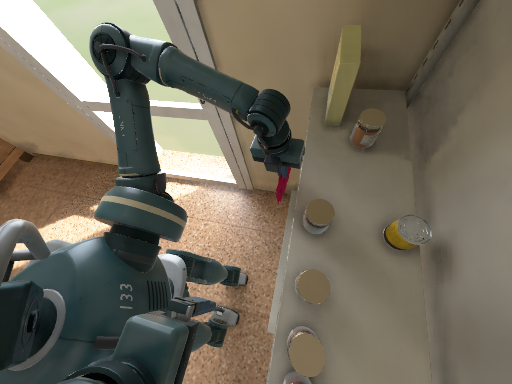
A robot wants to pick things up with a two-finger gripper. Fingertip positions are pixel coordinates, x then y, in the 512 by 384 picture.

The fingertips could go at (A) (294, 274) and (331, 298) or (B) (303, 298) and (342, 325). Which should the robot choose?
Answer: A

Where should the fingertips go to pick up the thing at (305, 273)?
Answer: [[308, 265], [316, 308]]

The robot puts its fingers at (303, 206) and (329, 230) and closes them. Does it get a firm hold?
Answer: Yes

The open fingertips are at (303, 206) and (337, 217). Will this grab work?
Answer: Yes

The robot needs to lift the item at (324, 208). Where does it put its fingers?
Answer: [[302, 208], [335, 223]]

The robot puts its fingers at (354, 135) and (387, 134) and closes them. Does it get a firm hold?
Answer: No

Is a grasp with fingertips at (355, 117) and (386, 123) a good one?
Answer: Yes

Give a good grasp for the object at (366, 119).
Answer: [[353, 120], [384, 130]]

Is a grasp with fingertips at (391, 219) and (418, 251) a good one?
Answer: Yes

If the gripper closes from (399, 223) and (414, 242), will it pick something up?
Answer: No

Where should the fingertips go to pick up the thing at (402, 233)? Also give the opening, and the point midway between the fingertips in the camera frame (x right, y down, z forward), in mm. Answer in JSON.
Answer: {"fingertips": [[394, 216], [420, 250]], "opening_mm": 90, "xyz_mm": [359, 97, 486]}

